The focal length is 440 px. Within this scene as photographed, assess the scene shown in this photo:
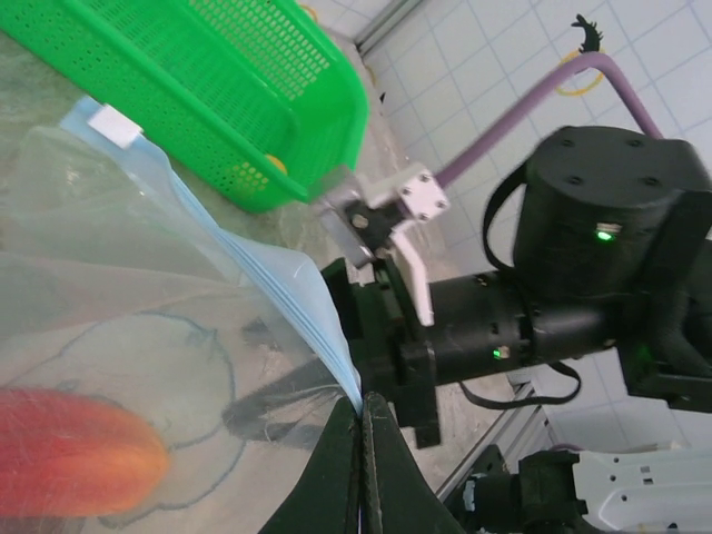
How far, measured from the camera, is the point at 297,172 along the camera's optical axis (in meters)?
0.509

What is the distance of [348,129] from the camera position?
50.5cm

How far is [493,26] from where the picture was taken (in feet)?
2.436

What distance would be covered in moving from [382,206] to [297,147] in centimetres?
39.8

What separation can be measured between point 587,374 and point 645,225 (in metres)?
0.666

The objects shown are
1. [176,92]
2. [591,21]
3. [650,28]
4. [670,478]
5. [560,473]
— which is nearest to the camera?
[176,92]

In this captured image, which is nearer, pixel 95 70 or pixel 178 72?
pixel 95 70

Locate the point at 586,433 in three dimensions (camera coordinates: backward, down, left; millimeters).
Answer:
(-749, 284, -403)

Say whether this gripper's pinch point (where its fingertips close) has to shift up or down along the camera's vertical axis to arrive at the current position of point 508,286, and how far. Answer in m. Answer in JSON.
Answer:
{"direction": "up", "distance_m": 0.024}

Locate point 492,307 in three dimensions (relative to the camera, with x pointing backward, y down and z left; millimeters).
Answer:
(-218, 19, -69)

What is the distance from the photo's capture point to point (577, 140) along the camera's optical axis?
0.189m

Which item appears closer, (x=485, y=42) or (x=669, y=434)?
(x=669, y=434)

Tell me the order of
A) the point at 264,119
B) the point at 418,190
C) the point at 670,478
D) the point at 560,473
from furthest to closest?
the point at 264,119 > the point at 560,473 > the point at 670,478 > the point at 418,190

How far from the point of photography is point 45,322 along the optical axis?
9.88 inches

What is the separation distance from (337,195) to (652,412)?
73.9 cm

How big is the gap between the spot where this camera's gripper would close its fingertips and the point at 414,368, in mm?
97

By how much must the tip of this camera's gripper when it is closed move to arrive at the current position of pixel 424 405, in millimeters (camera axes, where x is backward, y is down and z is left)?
(-101, 29, -30)

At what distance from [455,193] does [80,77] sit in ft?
2.061

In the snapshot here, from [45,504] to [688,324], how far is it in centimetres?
32.3

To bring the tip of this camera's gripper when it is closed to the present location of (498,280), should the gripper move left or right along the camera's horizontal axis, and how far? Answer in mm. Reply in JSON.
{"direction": "right", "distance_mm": 74}

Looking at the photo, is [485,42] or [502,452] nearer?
[502,452]

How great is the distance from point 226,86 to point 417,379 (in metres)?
0.446

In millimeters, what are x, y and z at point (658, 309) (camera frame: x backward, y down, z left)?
(-196, 18, -138)

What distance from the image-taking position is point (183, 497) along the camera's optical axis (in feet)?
0.862

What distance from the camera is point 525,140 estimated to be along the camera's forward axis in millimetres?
738

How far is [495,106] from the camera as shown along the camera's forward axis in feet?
2.494

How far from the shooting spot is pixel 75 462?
0.736ft
